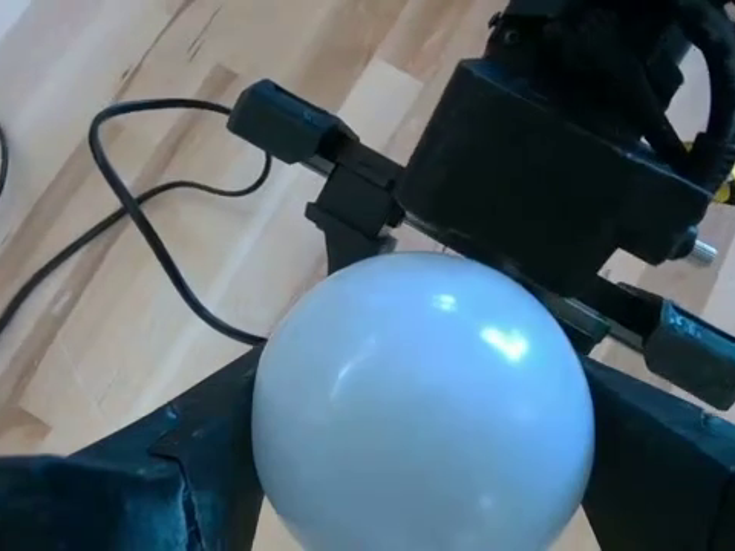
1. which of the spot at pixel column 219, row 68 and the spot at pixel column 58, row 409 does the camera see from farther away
The spot at pixel column 219, row 68
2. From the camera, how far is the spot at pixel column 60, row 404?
271 mm
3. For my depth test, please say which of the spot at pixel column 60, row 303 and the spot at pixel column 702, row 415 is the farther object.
The spot at pixel column 60, row 303
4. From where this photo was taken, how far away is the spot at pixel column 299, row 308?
84 mm
